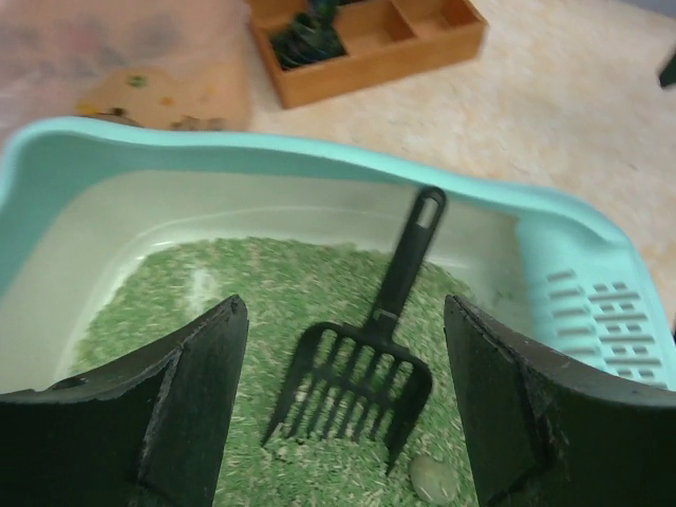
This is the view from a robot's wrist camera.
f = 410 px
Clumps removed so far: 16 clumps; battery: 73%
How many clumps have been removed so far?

16 clumps

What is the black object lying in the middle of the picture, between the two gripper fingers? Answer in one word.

Scoop

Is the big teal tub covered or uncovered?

Uncovered, with no lid on

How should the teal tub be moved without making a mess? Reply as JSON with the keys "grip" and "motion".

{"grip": "hold the rim firmly on two opposite sides", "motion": "lift slowly and keep it level so the green granules do not spill"}

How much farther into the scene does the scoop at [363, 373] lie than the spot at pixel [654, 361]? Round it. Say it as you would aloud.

Seven centimetres.

